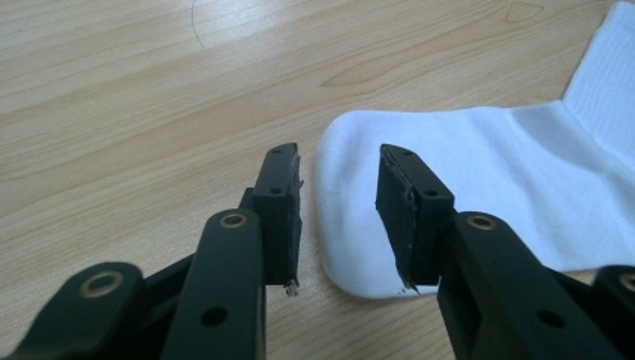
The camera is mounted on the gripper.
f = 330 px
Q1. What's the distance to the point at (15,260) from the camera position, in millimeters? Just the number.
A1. 123

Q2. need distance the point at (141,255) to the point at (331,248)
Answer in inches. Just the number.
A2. 3.0

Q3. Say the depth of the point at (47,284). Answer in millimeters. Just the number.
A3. 120

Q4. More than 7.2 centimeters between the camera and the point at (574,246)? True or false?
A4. true

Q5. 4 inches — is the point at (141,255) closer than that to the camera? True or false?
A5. false

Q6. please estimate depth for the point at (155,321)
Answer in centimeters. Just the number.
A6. 6.0

